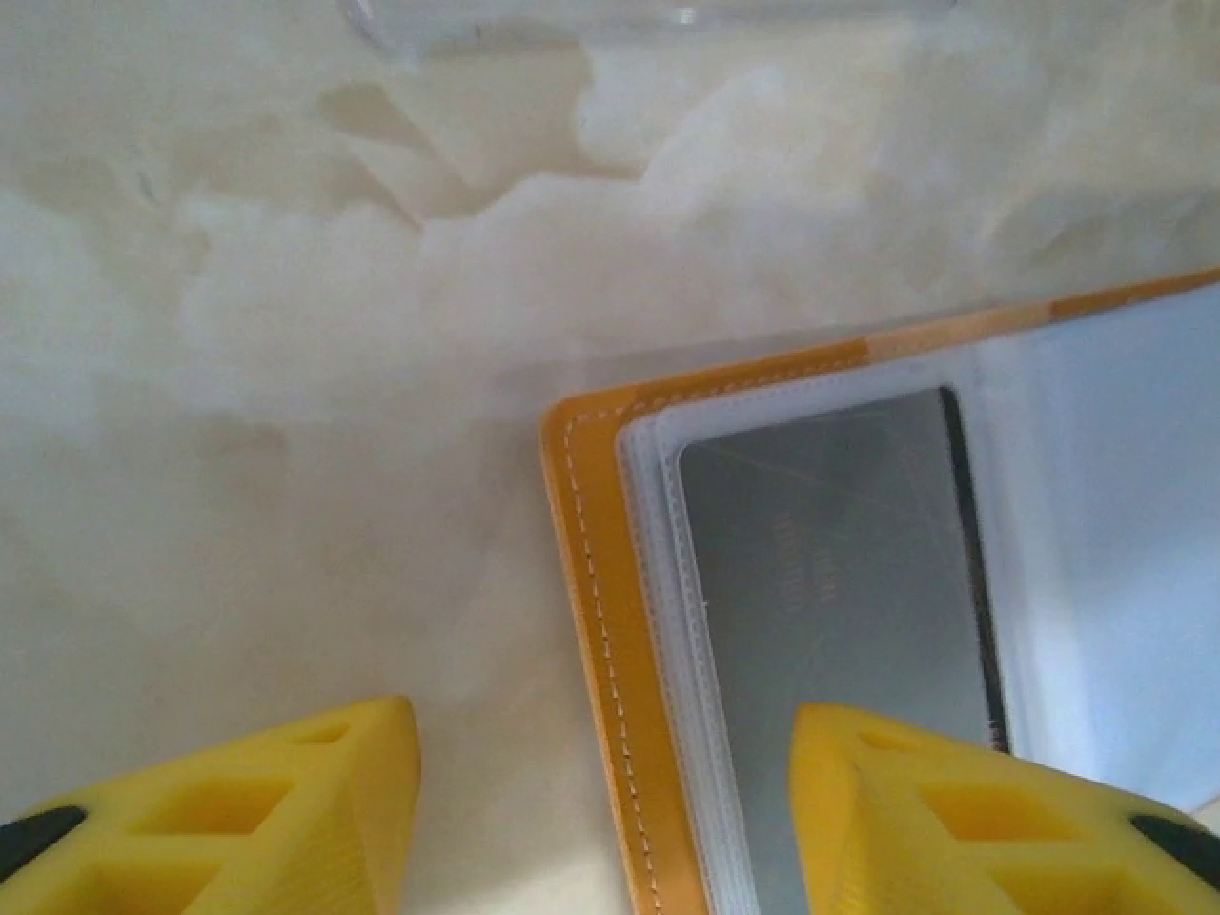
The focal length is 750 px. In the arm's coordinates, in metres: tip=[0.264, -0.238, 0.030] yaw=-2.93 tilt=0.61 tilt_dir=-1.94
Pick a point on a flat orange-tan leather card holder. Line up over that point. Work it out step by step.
Flat orange-tan leather card holder: pixel (582, 572)
Going straight down, the gripper lands at: (561, 702)
Offset right in the picture ≈ 0.002 m
Offset up in the picture ≈ 0.019 m
Picture right, in the arm's axes = (cos(yaw), sin(yaw)) = (cos(-2.93), sin(-2.93)) = (-0.978, -0.210)
Picture up, in the arm's axes = (-sin(yaw), cos(yaw)) = (0.210, -0.978)
Move = offset right * picture right + offset up * picture up = 0.002 * (-0.978, -0.210) + 0.019 * (0.210, -0.978) = (0.002, -0.019) m
Target = tip + move = (0.264, -0.238) + (0.002, -0.019) = (0.266, -0.257) m
Distance to move = sqrt(0.002^2 + (-0.019)^2) = 0.019 m
Lined up before moving (within 0.02 m)? 0.019 < 0.02, so yes
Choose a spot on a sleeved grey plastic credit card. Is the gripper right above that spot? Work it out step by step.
Sleeved grey plastic credit card: pixel (839, 610)
Going straight down, the gripper lands at: (561, 702)
Offset right in the picture ≈ 0.042 m
Offset up in the picture ≈ 0.013 m
Picture right, in the arm's axes = (cos(yaw), sin(yaw)) = (cos(-2.93), sin(-2.93)) = (-0.978, -0.210)
Picture up, in the arm's axes = (-sin(yaw), cos(yaw)) = (0.210, -0.978)
Move = offset right * picture right + offset up * picture up = 0.042 * (-0.978, -0.210) + 0.013 * (0.210, -0.978) = (-0.038, -0.022) m
Target = tip + move = (0.264, -0.238) + (-0.038, -0.022) = (0.226, -0.260) m
Distance to move = sqrt((-0.038)^2 + (-0.022)^2) = 0.044 m
Lined up (within 0.02 m)? 0.044 >= 0.02, so no
